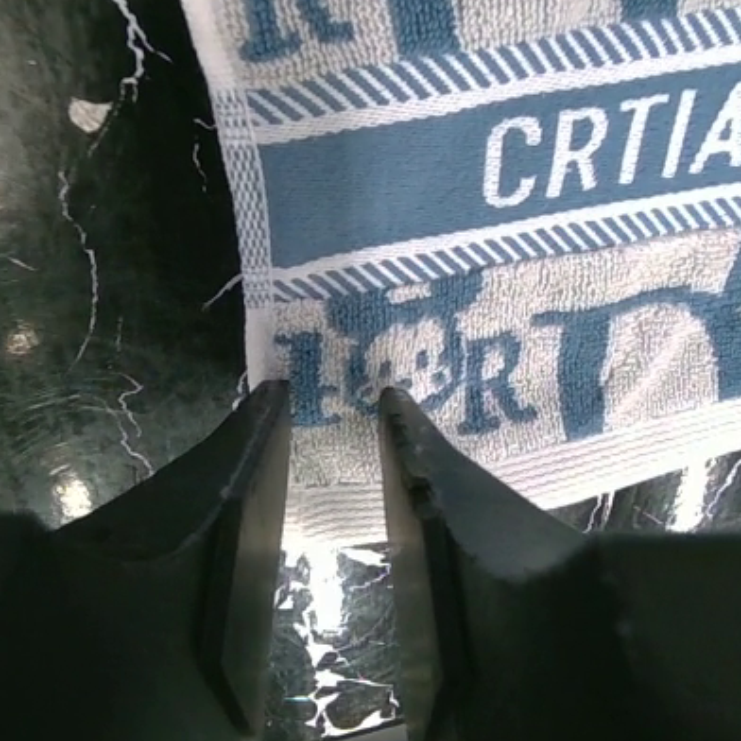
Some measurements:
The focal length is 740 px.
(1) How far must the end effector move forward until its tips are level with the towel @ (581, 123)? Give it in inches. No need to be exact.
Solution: 1in
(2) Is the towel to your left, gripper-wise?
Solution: no
